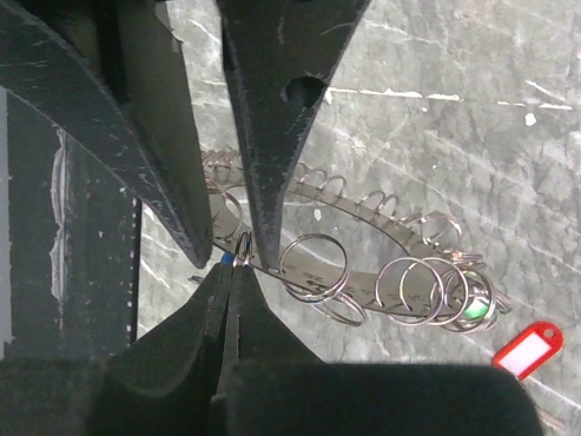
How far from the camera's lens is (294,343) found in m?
0.087

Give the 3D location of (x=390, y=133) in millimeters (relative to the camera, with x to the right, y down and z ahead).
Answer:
(64, -54, 335)

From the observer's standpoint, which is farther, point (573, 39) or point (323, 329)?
point (323, 329)

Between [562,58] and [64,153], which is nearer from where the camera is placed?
[562,58]

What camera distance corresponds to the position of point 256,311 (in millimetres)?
103

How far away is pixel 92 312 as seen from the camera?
407 mm

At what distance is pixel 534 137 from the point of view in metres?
0.318

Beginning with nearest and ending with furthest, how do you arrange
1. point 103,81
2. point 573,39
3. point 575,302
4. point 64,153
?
point 103,81
point 573,39
point 575,302
point 64,153

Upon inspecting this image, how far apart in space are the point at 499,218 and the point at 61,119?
0.969ft

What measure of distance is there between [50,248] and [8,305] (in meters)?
0.073

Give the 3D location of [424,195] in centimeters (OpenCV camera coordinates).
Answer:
(8.6, -1.5, 33.8)

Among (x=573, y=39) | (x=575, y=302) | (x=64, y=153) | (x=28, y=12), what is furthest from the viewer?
(x=64, y=153)

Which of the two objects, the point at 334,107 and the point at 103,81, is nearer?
the point at 103,81

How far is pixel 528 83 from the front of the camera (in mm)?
313

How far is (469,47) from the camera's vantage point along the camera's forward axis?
316 millimetres

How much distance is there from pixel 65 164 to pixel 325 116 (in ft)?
0.671

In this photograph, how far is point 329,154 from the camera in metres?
0.346

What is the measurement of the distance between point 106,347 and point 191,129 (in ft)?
1.065

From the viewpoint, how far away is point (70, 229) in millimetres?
396

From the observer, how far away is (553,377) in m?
0.342

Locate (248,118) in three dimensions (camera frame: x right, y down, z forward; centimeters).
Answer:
(-0.8, -1.9, 9.6)

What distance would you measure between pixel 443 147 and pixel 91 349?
315mm

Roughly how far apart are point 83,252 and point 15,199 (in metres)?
0.072
